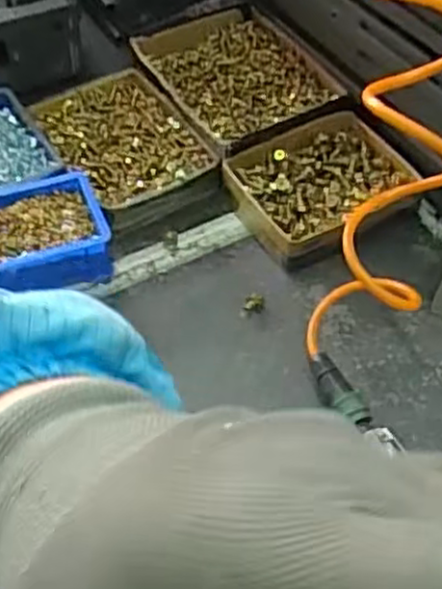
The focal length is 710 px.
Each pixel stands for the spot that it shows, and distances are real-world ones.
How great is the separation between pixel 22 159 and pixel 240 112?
245mm

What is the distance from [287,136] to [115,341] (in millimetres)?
575

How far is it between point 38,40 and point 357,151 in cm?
39.1

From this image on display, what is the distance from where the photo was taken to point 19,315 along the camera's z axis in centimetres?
23.0

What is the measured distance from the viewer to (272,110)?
0.84 metres

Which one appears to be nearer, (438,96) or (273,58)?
(438,96)

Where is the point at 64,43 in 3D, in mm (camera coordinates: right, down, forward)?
(-177, -279, 876)

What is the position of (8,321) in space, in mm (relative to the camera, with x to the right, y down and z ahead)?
(-67, 10, 229)

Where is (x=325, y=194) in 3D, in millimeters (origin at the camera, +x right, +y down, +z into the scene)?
(109, -99, 752)

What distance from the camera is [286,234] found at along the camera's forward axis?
0.70 meters

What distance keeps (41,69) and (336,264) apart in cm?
45.4

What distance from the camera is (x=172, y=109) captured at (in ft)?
2.64

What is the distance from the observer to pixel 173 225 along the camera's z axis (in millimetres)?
760

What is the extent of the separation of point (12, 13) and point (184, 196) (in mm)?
291

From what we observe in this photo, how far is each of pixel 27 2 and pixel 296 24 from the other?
0.29m

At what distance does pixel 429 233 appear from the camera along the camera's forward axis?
74.4 centimetres

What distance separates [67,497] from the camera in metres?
0.16

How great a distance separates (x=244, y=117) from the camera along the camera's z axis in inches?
33.10

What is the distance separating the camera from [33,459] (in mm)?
176
